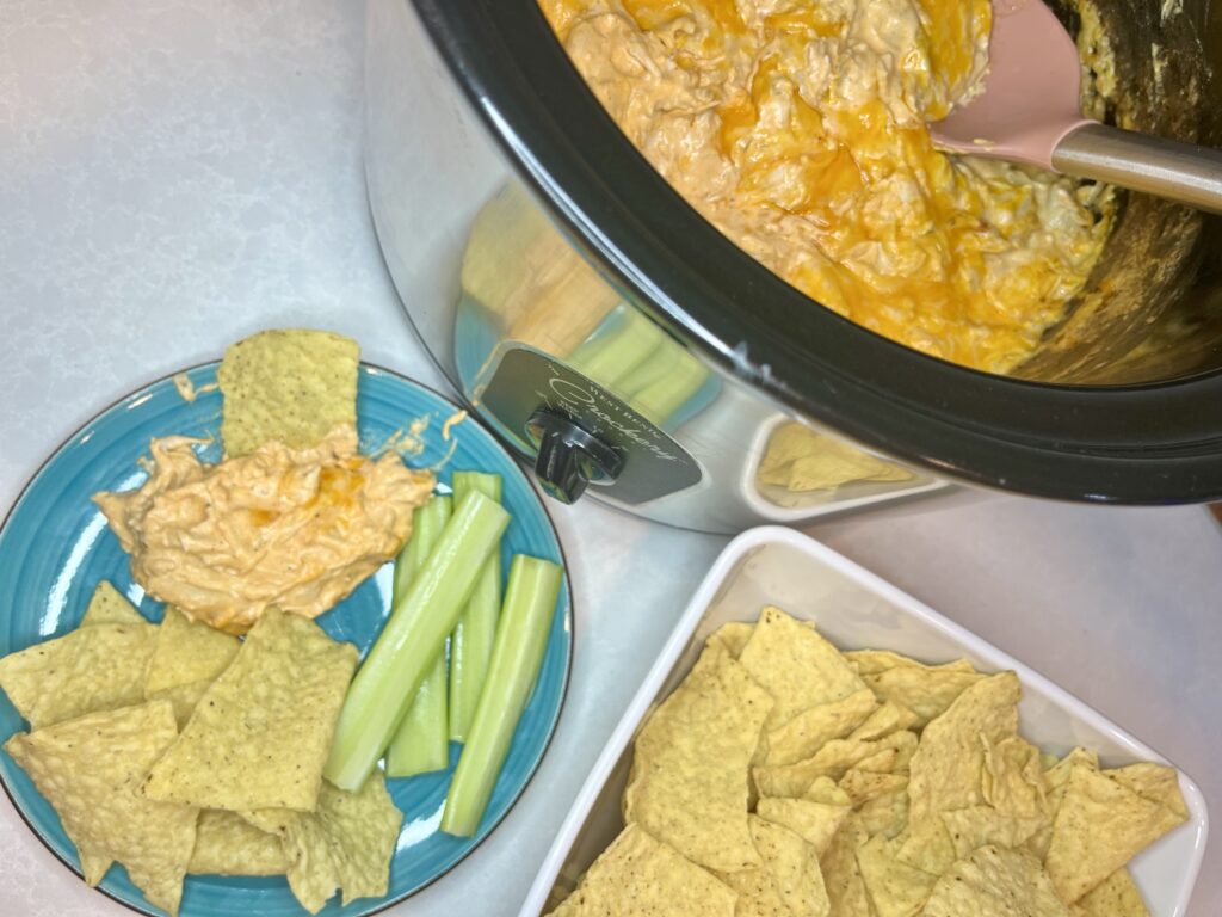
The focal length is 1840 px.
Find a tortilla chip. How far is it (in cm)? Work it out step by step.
Location: (701, 764)
Endpoints: (689, 857), (717, 647)
Span in pixels = √((717 − 689)² + (857 − 647)²) = 212 px
Real span ≈ 7.5 cm
Distance = focal length × real span ÷ span in pixels = 1840 × 7.5 ÷ 212 = 65.1 cm
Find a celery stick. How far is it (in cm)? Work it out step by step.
Location: (411, 641)
Endpoints: (333, 782), (489, 502)
Span in pixels = √((489 − 333)² + (782 − 502)²) = 321 px
Real span ≈ 11.4 cm
Distance = focal length × real span ÷ span in pixels = 1840 × 11.4 ÷ 321 = 65.3 cm
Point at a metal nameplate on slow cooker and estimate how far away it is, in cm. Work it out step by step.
Location: (597, 418)
Endpoints: (497, 367), (692, 485)
Span in pixels = √((692 − 497)² + (485 − 367)²) = 228 px
Real span ≈ 7.4 cm
Distance = focal length × real span ÷ span in pixels = 1840 × 7.4 ÷ 228 = 59.7 cm
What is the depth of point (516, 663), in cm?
66.2
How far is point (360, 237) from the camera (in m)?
0.712
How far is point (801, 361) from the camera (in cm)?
47.0
